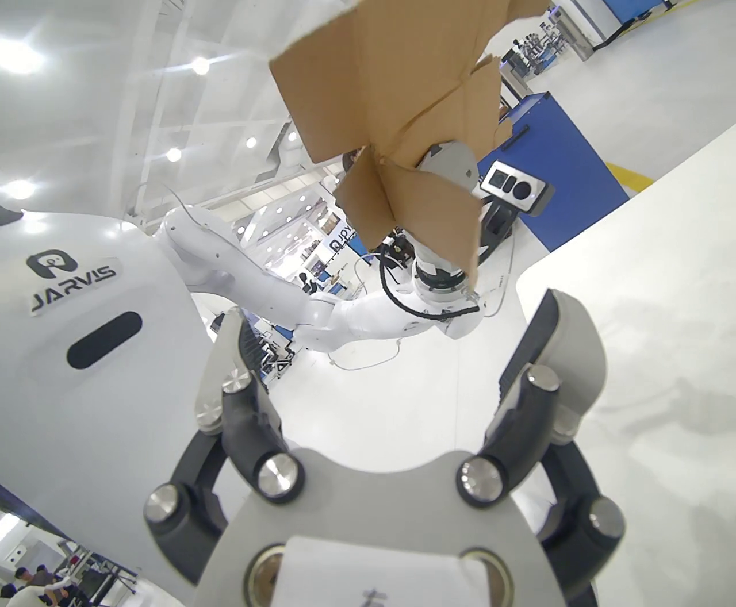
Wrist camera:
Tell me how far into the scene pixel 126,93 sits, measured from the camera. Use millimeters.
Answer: It's 3216 millimeters away.
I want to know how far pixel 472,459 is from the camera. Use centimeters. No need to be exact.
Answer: I'd say 6 centimeters.
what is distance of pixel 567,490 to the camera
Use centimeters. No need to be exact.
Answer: About 7 centimeters.
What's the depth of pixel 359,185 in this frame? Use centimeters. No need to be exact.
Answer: Maybe 17 centimeters.
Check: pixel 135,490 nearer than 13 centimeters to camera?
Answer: no
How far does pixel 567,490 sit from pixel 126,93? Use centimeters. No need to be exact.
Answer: About 536 centimeters, straight-line.
